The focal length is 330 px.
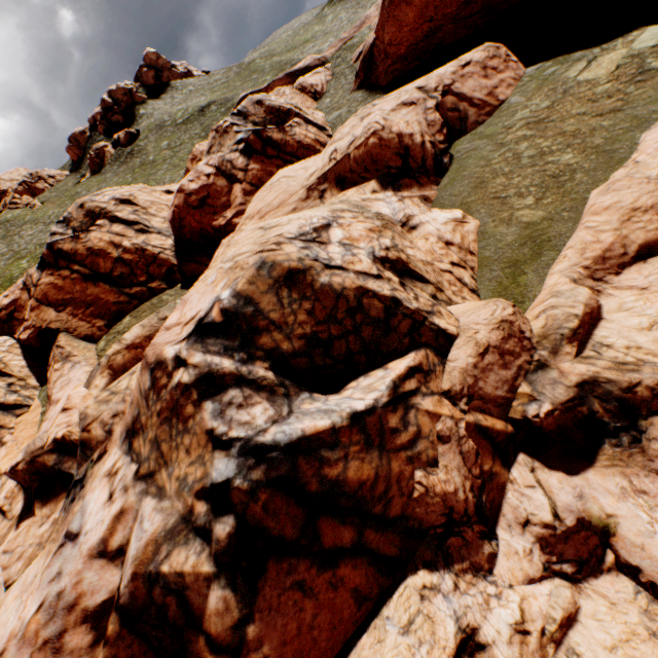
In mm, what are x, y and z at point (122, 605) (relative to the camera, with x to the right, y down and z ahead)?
(-3967, 5313, 6332)

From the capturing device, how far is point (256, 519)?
6.26m

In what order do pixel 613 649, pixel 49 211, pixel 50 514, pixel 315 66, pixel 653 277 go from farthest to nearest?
pixel 49 211 → pixel 315 66 → pixel 50 514 → pixel 653 277 → pixel 613 649

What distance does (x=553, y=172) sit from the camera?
1445 centimetres

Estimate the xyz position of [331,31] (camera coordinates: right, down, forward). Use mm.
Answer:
(391, -45263, 50031)

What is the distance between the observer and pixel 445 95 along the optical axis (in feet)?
64.1

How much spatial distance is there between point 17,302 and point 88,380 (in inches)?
611

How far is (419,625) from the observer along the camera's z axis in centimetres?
620

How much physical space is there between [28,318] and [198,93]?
56851 mm

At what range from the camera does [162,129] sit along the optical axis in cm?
5634

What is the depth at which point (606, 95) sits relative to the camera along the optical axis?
15961mm

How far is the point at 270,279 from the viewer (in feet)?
27.8

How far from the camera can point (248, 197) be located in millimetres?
23844

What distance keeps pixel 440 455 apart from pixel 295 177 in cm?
1921

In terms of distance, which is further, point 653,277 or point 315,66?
point 315,66

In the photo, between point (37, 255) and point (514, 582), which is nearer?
point (514, 582)

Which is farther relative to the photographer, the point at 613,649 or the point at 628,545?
the point at 628,545

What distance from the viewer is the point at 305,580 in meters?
6.46

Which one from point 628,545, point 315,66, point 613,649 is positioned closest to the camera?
point 613,649

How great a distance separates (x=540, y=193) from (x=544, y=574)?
45.3 ft

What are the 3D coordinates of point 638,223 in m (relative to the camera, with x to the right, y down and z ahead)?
(8.66, -2.94, 9.19)

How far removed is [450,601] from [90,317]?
2796cm

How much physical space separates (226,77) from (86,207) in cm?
4937
